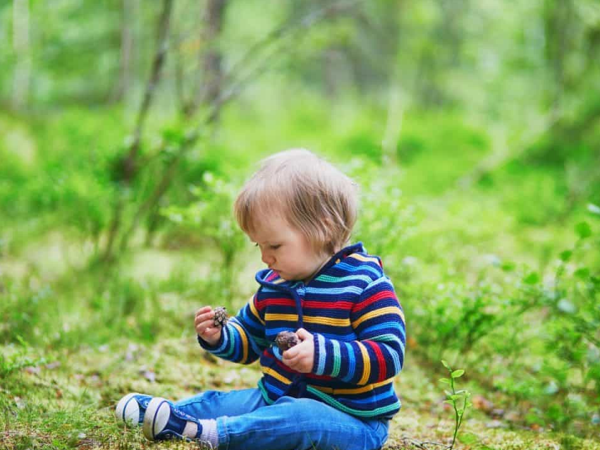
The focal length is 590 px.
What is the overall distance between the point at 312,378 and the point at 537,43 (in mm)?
11839

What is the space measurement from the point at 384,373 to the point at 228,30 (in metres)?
6.75

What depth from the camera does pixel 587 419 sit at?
8.89 ft

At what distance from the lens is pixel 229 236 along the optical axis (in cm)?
389

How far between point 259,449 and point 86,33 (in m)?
12.9

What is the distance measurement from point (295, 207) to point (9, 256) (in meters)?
3.99

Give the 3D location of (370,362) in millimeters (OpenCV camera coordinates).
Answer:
(256, 501, 2145)

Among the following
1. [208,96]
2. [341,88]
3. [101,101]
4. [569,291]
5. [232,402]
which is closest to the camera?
[232,402]

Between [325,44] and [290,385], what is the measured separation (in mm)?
4530

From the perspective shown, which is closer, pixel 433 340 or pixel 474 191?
pixel 433 340

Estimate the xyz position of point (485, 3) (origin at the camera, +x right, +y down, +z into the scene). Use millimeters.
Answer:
(4738, -5645, 15023)

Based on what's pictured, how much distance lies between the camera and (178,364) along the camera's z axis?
332 centimetres

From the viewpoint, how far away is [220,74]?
6981mm

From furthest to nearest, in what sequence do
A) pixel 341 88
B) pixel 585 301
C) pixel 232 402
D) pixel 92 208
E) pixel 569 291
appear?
pixel 341 88
pixel 92 208
pixel 569 291
pixel 585 301
pixel 232 402

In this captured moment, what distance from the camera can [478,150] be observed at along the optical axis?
34.5 ft

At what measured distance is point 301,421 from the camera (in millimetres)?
2186

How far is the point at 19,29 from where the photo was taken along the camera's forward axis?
34.9ft

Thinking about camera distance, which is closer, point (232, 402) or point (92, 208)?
point (232, 402)

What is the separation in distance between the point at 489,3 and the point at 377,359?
14668 mm

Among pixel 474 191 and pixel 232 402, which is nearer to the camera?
pixel 232 402

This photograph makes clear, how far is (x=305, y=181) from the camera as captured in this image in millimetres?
2313

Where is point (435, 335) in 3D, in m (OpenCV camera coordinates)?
(0.87, 0.71, 3.77)

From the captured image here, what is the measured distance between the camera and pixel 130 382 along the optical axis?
9.85 ft
